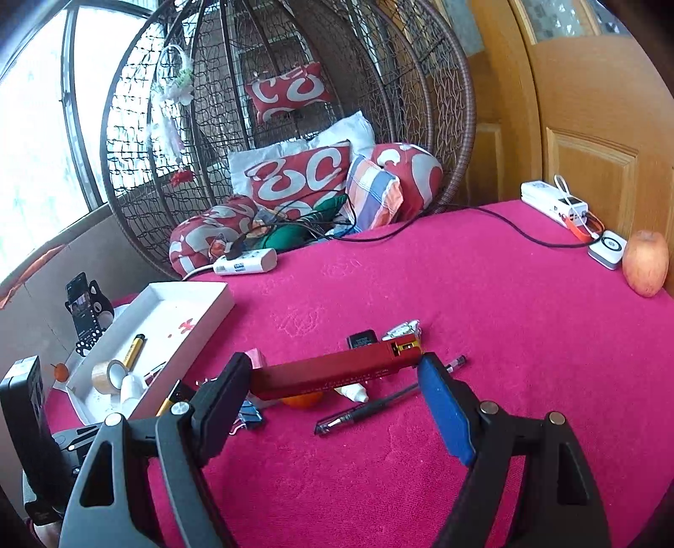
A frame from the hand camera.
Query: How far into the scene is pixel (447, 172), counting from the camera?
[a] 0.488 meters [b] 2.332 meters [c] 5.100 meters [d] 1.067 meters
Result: [a] 0.488 meters
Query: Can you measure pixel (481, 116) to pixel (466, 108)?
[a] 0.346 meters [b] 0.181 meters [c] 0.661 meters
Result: [b] 0.181 meters
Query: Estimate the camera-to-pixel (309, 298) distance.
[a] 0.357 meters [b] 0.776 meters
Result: [a] 0.357 meters
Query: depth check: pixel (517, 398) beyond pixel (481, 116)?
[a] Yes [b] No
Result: [b] No
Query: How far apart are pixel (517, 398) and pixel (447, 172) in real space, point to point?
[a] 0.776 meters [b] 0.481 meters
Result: [b] 0.481 meters
